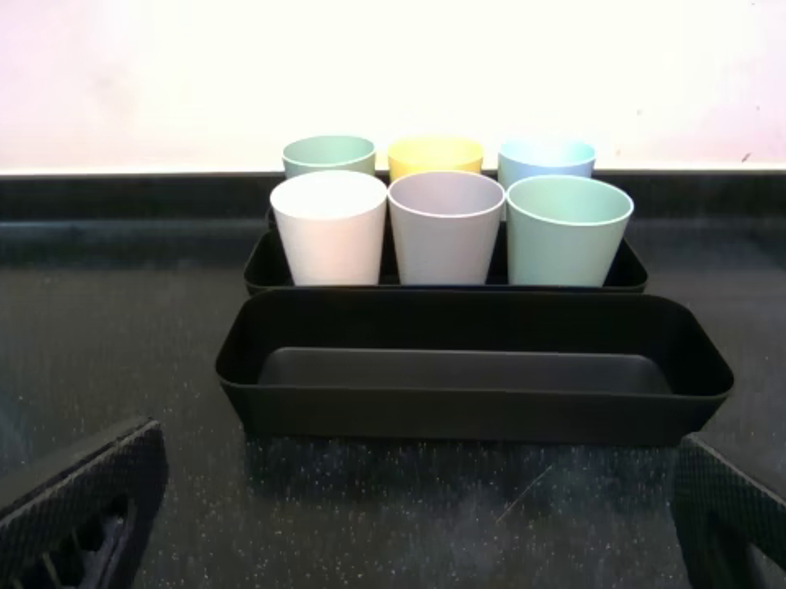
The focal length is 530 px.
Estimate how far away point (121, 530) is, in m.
0.09
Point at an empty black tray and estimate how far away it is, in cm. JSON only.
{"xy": [451, 375], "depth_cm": 33.1}
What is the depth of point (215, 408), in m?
0.32
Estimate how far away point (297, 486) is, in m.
0.27
